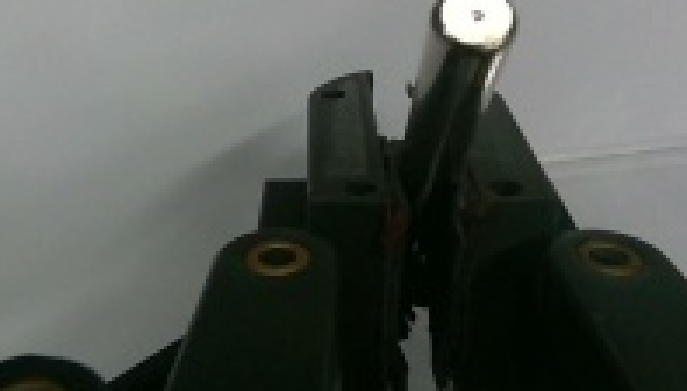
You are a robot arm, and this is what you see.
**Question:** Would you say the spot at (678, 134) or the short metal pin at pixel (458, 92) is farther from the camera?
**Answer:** The spot at (678, 134)

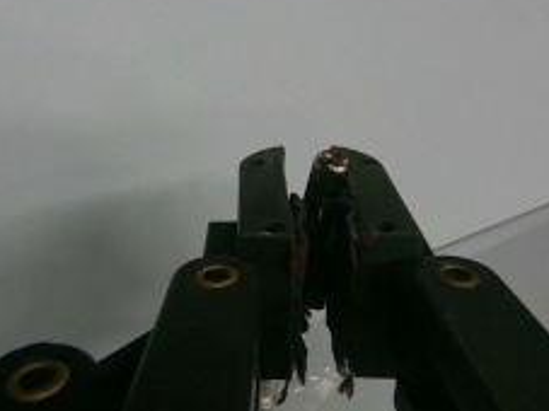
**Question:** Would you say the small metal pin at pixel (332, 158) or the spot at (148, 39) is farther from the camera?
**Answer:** The spot at (148, 39)

